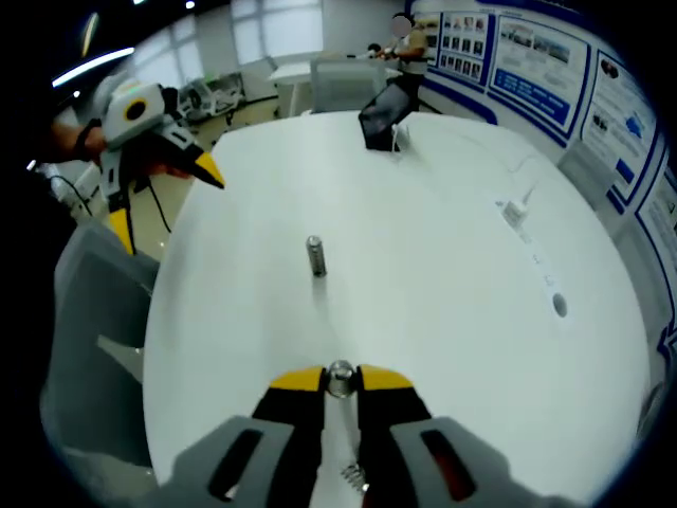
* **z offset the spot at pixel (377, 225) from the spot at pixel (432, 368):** 10.5 centimetres.
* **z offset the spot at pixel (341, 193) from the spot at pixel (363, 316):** 11.1 centimetres.
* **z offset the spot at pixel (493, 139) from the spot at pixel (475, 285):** 28.4 centimetres.
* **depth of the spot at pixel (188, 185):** 179.7 centimetres.
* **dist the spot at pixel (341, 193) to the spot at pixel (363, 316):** 19.9 centimetres.
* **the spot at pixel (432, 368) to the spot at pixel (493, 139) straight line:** 73.6 centimetres.
